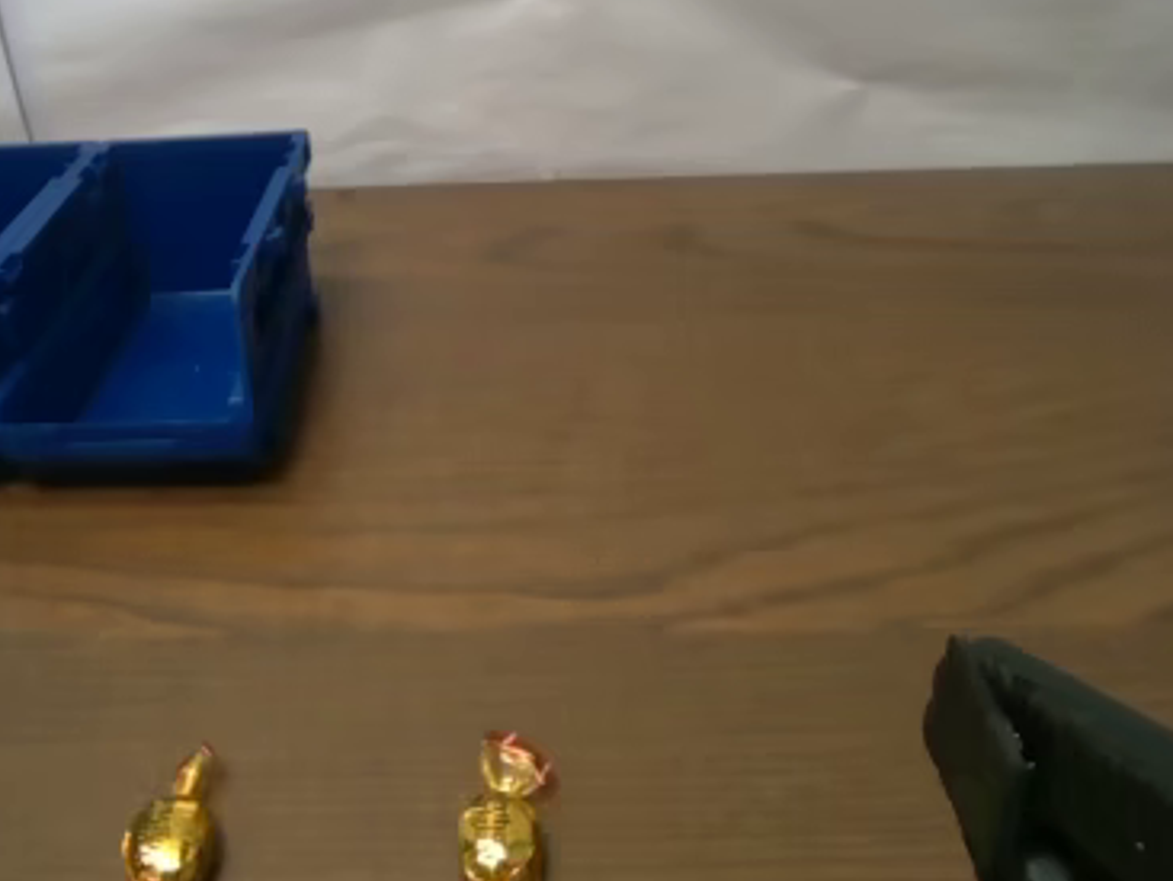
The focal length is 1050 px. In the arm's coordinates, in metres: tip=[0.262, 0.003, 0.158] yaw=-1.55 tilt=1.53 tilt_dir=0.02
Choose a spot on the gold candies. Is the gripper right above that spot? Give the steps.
Gold candies: pixel (498, 808)
Going straight down, the gripper lands: below the picture
Offset right in the picture ≈ 0.000 m
Offset up in the picture ≈ 0.091 m
Picture right, in the arm's axes = (cos(yaw), sin(yaw)) = (cos(-1.55), sin(-1.55)) = (0.021, -1.000)
Picture up, in the arm's axes = (-sin(yaw), cos(yaw)) = (1.000, 0.021)
Move = offset right × picture right + offset up × picture up = 0.000 × (0.021, -1.000) + 0.091 × (1.000, 0.021) = (0.091, 0.002) m
Goal = tip + move = (0.262, 0.003) + (0.091, 0.002) = (0.353, 0.005) m
Distance to move = √(0.091² + 0.002²) = 0.091 m
Lined up (within 0.02 m)? 0.091 ≥ 0.02, so no
